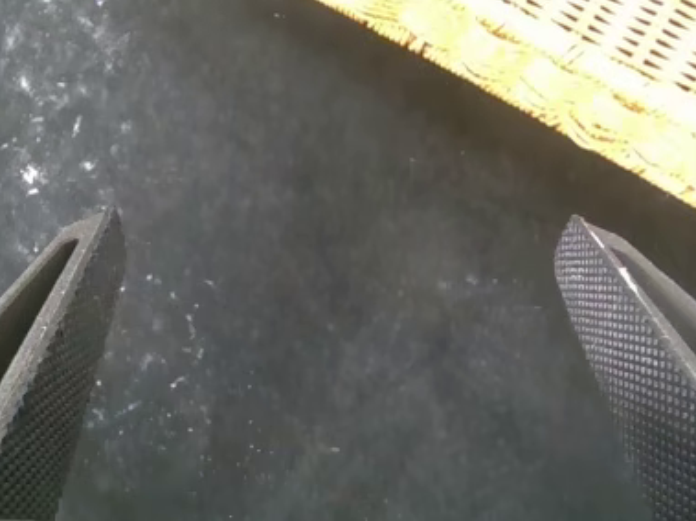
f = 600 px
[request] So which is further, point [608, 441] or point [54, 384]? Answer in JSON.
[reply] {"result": "point [608, 441]"}
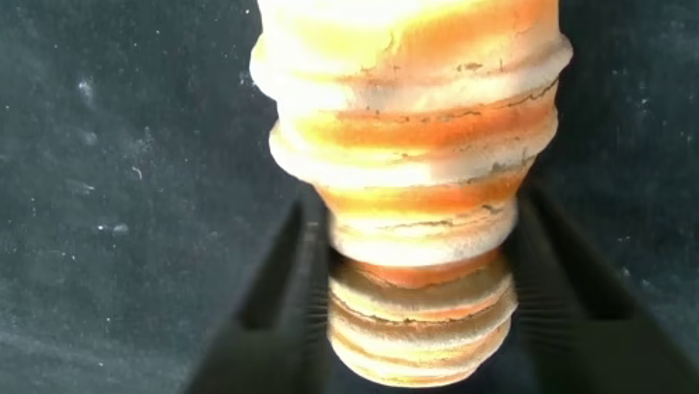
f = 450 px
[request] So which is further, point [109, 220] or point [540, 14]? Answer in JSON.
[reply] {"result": "point [109, 220]"}
